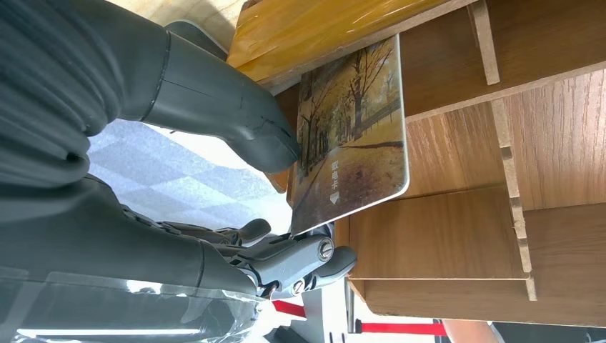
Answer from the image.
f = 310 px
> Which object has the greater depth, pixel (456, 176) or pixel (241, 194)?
Pixel (241, 194).
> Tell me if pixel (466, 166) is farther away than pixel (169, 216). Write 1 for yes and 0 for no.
0
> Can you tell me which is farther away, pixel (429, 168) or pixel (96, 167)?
Pixel (96, 167).
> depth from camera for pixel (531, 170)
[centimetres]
Approximately 17.4 cm.
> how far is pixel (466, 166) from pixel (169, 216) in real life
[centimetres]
Approximately 334.2 cm.
